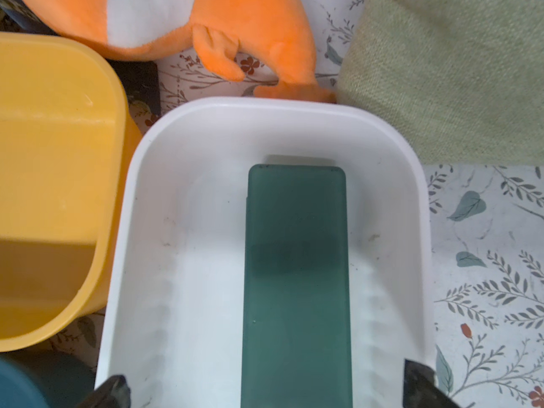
Which way in the image, up or down, should the robot move the yellow tub at pixel (1, 132) to put it at the white tub at pixel (173, 327)?
down
With the yellow tub at pixel (1, 132) as the goal, is the required motion of the white tub at pixel (173, 327) to the left or to the right in the image?
left
